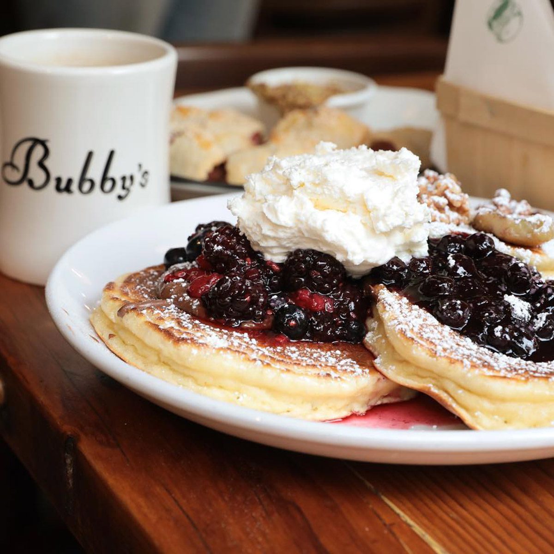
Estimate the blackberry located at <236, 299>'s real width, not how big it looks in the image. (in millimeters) 22 millimeters
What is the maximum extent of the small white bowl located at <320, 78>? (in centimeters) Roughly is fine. 8 centimeters
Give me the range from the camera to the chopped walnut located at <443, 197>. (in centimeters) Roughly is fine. 49 centimeters
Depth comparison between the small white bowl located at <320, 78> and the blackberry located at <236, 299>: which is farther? the small white bowl
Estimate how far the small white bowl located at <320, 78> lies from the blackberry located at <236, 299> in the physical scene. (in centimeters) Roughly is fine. 39 centimeters
